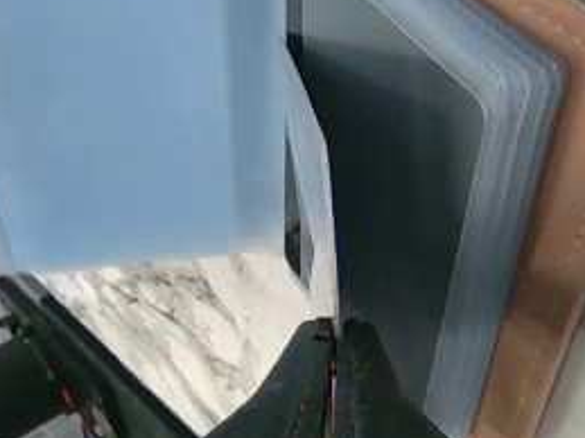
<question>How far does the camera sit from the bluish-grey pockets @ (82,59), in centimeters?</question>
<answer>roughly 17.0 centimeters</answer>
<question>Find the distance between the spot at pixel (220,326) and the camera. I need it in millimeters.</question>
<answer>roughly 310 millimeters</answer>
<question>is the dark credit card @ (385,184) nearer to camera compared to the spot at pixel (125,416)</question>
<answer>yep</answer>
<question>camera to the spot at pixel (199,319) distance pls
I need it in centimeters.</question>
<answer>roughly 32.7 centimeters</answer>
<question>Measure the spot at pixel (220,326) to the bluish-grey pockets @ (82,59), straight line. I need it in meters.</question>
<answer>roughly 0.156 meters</answer>
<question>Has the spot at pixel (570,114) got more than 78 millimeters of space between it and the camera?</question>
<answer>yep</answer>
